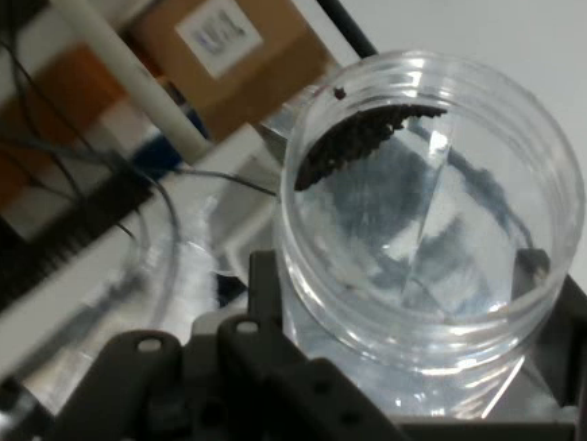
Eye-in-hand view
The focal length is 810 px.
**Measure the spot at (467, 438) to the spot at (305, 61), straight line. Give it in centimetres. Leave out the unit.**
109.1

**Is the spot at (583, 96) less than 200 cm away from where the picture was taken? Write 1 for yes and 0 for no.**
1

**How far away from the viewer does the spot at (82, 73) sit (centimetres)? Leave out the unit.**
112.3

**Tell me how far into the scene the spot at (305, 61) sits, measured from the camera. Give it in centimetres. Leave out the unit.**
117.7

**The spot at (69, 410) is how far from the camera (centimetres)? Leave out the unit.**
12.2

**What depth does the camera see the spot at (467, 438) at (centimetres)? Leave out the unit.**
11.8

